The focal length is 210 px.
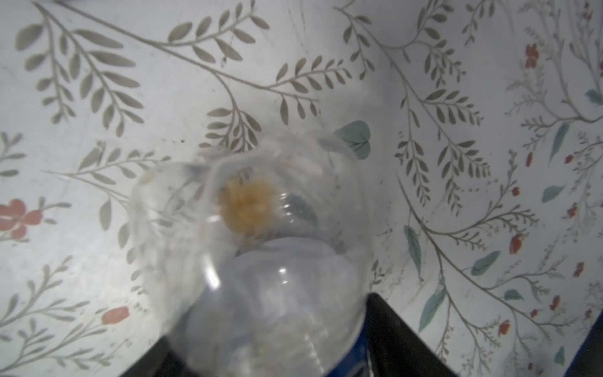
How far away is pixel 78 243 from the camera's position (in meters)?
0.079

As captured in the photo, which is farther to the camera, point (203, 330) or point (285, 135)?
point (285, 135)

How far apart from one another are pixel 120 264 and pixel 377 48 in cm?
14.5

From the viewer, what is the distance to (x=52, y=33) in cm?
6.8

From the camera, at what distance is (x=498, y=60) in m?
0.128

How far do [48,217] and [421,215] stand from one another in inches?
6.91

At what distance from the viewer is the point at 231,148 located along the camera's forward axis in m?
0.090

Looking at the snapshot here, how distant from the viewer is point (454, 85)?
4.77 inches

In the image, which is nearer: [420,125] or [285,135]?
[285,135]

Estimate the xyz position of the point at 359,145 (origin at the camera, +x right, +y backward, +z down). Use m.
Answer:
(0.035, -0.109, -0.018)

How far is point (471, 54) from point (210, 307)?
18.4 cm

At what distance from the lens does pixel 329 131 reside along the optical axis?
102 mm

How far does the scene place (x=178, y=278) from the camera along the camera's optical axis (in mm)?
89

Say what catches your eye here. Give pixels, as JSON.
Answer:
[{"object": "clear bottle", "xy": [261, 248]}]

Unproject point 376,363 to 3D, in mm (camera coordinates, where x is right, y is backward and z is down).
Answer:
(32, -77, 62)

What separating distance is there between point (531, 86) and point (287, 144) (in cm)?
17.5

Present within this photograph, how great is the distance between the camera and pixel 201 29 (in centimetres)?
8.0

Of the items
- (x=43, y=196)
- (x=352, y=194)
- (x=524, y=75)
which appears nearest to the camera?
(x=43, y=196)
